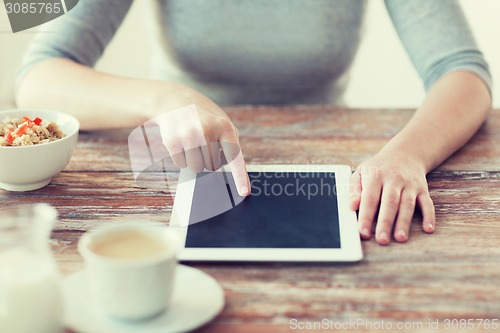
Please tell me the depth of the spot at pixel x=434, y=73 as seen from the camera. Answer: 63.1 in
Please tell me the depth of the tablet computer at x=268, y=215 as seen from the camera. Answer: 47.8 in
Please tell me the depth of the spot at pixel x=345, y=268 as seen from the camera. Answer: 43.7 in
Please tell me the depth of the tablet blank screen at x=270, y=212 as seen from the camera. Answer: 48.1 in
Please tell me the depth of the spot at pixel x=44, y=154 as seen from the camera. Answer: 49.7 in
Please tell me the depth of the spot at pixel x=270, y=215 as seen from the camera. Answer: 47.8 in
